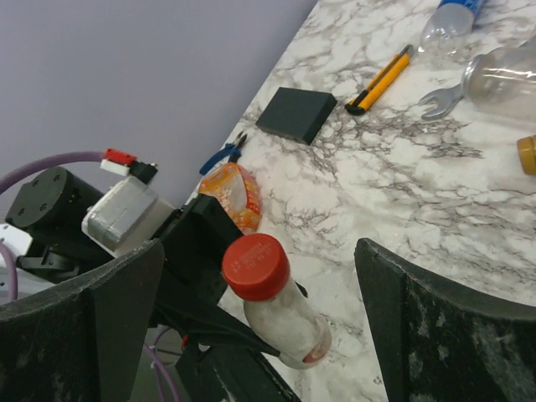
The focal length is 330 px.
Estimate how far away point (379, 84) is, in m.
0.539
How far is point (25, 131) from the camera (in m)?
0.610
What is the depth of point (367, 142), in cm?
52.5
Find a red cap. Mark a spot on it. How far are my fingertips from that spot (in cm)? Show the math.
Where the fingertips would meet: at (257, 246), depth ~ 14.9 cm
Red cap: at (255, 268), depth ~ 19.1 cm
Forward = object depth - fingertip depth = 19.1 - 14.9 = 4.2 cm
Right of the fingertips ~ -0.3 cm
Down from the fingertips ~ 1.8 cm
Distance = sqrt(forward**2 + right**2 + down**2) = sqrt(4.2**2 + (-0.3)**2 + 1.8**2) = 4.6 cm
